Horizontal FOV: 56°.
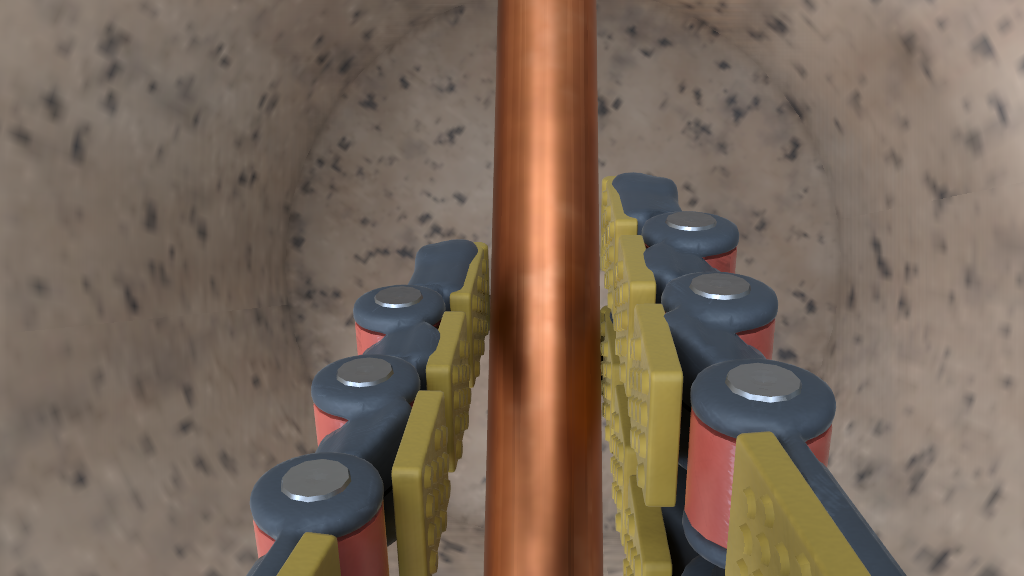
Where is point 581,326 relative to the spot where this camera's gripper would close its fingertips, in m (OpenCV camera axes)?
(0.008, 0.000, 0.013)

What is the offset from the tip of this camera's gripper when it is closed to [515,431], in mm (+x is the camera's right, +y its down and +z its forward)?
(-5, 19, 5)

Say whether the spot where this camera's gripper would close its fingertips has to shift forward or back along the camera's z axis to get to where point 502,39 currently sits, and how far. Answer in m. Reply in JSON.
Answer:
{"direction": "forward", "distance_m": 0.036}

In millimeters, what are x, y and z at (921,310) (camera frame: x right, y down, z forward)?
(211, 12, 498)

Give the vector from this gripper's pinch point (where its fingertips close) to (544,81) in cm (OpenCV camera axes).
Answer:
(0.1, -4.9, 2.6)

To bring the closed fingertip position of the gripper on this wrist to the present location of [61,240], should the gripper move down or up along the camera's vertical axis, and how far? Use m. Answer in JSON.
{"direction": "up", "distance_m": 0.027}

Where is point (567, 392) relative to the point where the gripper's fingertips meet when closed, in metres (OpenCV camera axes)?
(0.005, 0.012, 0.007)

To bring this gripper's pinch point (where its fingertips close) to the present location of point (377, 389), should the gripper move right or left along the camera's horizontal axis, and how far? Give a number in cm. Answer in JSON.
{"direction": "left", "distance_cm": 2.3}

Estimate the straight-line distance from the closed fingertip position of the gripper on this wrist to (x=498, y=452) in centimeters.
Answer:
2.5

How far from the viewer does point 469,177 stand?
0.603 m

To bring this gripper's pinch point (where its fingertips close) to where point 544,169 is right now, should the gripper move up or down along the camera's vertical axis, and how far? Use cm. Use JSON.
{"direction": "up", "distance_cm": 3.0}

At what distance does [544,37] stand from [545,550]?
0.102m

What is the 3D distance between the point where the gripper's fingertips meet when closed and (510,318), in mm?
14

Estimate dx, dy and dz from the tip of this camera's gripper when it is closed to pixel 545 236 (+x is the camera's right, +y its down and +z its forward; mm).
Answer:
(1, -17, 16)

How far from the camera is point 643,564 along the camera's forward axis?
117 millimetres

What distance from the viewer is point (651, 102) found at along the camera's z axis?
0.598 meters

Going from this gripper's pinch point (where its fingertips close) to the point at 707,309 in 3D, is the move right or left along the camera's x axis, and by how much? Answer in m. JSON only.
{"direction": "right", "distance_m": 0.019}

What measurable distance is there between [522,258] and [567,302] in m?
0.012

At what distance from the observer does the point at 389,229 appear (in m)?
0.605
